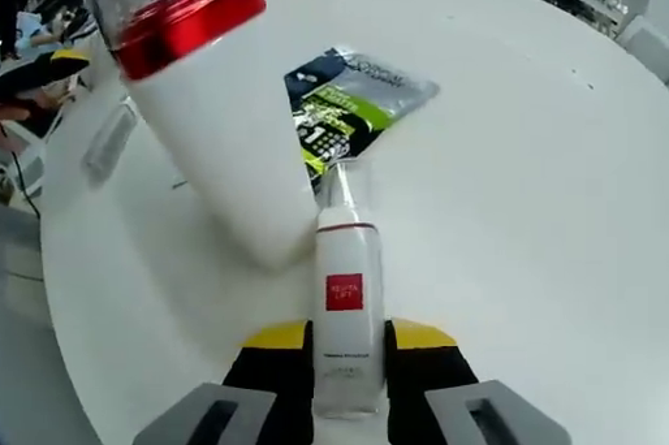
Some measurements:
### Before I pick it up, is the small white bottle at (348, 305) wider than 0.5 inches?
yes

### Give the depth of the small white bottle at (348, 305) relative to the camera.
4.1 inches

